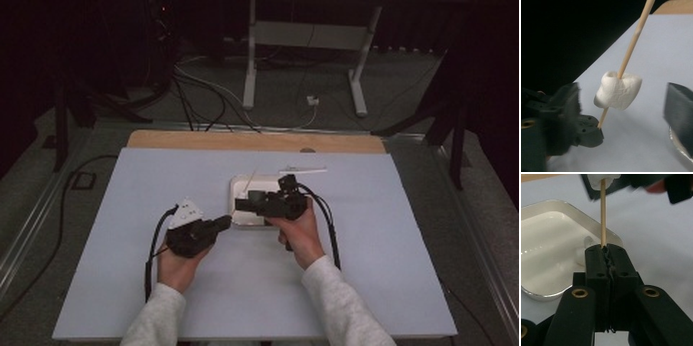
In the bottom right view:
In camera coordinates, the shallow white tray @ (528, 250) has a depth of 0.242 meters.
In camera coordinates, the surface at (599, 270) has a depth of 0.080 meters.
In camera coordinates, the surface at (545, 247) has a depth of 0.254 meters.
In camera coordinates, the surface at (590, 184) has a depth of 0.131 meters.
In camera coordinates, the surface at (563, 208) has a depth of 0.315 meters.
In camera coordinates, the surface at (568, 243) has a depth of 0.270 meters.
